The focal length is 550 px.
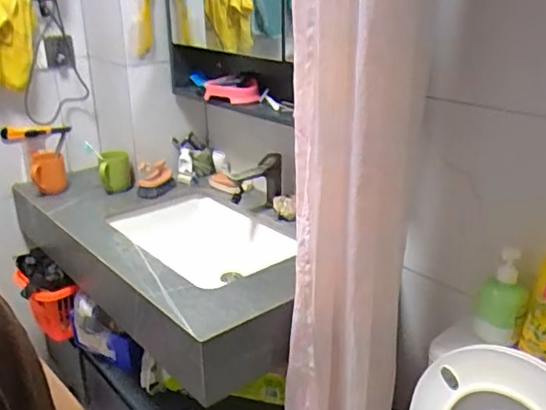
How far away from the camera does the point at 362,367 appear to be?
3.610 feet

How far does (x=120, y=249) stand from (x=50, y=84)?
2.441 ft

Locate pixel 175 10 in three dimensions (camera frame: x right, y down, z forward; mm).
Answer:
(-283, -562, 1594)

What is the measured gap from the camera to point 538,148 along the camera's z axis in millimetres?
1004

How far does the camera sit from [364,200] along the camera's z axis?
0.939 m

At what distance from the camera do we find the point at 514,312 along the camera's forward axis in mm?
1016

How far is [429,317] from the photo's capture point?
4.244 ft

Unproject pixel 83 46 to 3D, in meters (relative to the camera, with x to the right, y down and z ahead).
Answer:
(-0.613, -0.511, 1.780)

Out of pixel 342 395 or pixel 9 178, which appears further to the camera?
pixel 9 178

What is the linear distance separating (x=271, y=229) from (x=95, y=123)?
0.759m

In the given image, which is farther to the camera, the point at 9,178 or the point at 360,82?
the point at 9,178

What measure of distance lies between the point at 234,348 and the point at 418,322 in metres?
0.502

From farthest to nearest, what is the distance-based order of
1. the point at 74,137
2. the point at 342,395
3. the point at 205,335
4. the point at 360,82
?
the point at 74,137 → the point at 342,395 → the point at 205,335 → the point at 360,82

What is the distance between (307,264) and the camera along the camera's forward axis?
3.294ft

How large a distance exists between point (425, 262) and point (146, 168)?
2.785 ft

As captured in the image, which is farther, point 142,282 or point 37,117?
point 37,117

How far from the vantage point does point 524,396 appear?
34.81 inches

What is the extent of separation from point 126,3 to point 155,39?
0.125 meters

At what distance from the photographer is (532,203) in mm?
1063

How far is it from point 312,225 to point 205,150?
0.930 metres

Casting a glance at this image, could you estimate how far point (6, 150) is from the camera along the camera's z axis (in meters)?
1.731

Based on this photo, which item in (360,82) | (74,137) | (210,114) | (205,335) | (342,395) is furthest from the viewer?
(74,137)

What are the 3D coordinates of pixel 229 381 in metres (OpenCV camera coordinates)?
(-0.084, 0.342, 1.071)
